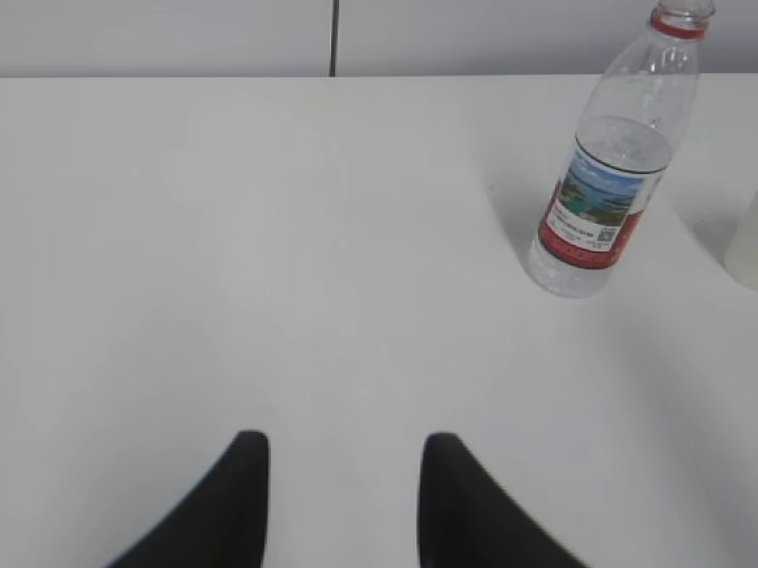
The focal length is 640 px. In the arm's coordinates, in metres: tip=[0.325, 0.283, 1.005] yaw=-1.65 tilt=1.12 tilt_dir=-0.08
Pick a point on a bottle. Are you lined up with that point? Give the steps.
Bottle: at (604, 177)
Where the gripper would land, going straight down: below the picture
Error right in the picture ≈ 0.165 m
Error up in the picture ≈ 0.283 m
Picture right, in the arm's axes = (cos(yaw), sin(yaw)) = (cos(-1.65), sin(-1.65)) = (-0.079, -0.997)
Picture up, in the arm's axes = (-sin(yaw), cos(yaw)) = (0.997, -0.079)
Move = error right × picture right + error up × picture up = 0.165 × (-0.079, -0.997) + 0.283 × (0.997, -0.079) = (0.269, -0.187) m
New position = tip + move = (0.325, 0.283) + (0.269, -0.187) = (0.594, 0.096) m
Length of the move = √(0.269² + (-0.187)²) = 0.328 m
Lined up (within 0.02 m)? 0.328 ≥ 0.02, so no
